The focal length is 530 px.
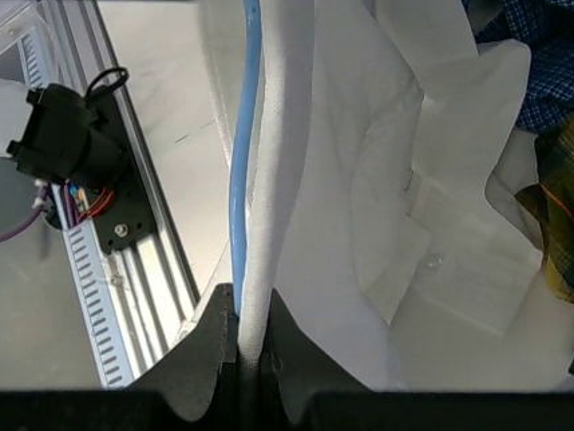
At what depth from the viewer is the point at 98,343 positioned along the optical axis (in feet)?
1.781

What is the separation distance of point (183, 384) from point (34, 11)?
76.1 cm

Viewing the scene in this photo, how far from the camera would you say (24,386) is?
56.4 centimetres

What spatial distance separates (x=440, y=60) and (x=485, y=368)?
237 mm

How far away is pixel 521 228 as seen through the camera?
0.430 metres

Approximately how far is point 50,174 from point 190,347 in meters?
0.450

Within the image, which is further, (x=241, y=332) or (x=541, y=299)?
(x=541, y=299)

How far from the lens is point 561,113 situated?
40.1 cm

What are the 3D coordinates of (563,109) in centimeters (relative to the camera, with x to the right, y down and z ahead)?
(20.4, -7.8, 39.8)

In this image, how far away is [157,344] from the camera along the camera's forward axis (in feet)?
1.701

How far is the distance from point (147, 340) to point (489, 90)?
387 millimetres

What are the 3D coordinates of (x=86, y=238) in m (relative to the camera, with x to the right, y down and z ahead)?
(-0.227, 0.027, 0.579)

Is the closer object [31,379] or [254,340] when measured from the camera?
[254,340]

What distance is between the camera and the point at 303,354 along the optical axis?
93 millimetres

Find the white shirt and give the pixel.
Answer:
(384, 101)

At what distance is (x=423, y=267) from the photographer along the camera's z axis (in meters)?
0.450

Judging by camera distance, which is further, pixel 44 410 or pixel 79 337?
pixel 79 337

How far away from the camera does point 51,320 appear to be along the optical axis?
571 millimetres
